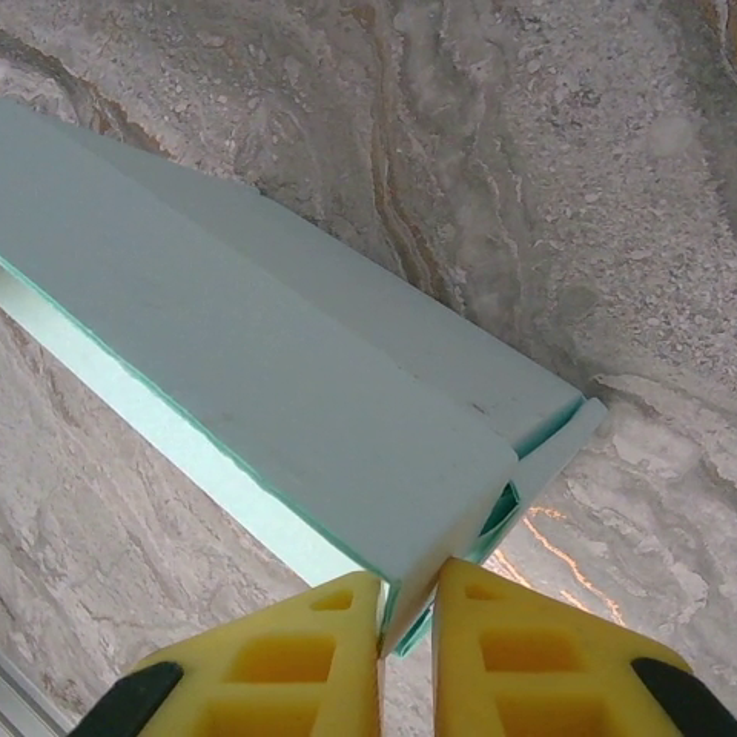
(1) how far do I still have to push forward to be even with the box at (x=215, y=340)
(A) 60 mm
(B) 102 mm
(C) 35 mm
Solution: (C) 35 mm
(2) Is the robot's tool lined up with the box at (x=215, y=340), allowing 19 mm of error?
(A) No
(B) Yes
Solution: (A) No
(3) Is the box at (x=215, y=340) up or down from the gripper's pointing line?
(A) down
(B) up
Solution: (B) up
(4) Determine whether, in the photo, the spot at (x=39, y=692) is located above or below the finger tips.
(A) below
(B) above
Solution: (A) below
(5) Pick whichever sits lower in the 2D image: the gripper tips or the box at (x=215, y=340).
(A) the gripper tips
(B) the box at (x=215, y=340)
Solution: (A) the gripper tips
